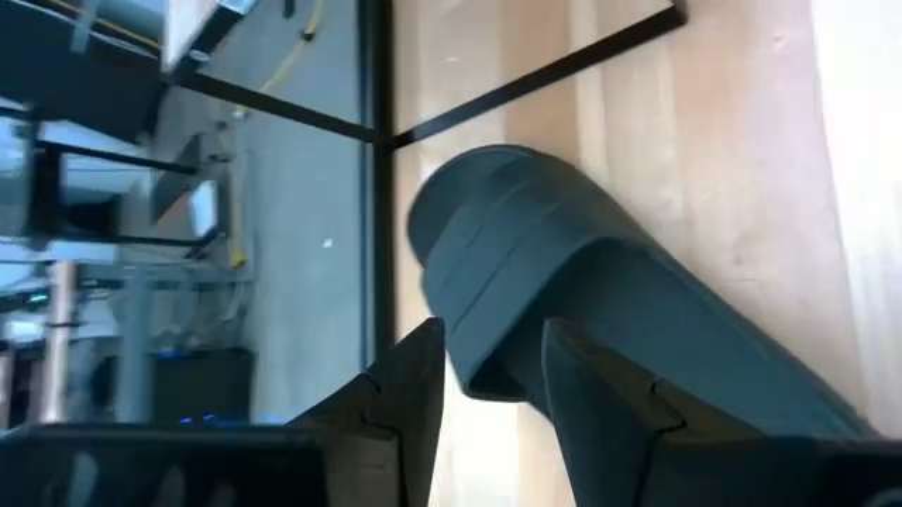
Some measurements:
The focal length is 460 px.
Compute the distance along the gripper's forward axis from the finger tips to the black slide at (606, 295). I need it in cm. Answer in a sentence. Counting only the direction the gripper points, the black slide at (606, 295) is ahead of the jaw tips by 7.6 centimetres.
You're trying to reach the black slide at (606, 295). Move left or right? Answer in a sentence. To grasp the black slide at (606, 295), the jaws have to slide right.
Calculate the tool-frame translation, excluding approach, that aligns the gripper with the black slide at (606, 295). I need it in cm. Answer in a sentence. In gripper coordinates, pointing the fingers straight at the black slide at (606, 295) calls for a shift of 5.3 centimetres to the right and 2.4 centimetres down.
